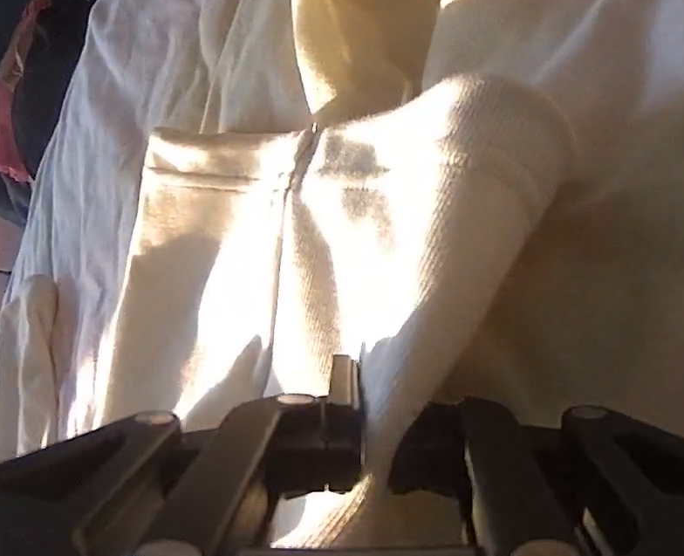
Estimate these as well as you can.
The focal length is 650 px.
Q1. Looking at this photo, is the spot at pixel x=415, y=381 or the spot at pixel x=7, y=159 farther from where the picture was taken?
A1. the spot at pixel x=7, y=159

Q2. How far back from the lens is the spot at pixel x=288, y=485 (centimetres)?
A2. 9.9 centimetres

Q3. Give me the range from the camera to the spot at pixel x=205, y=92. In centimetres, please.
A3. 32.9 centimetres

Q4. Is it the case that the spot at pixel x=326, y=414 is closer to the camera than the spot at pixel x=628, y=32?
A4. yes

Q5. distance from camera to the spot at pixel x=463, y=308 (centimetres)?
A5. 11.4 centimetres

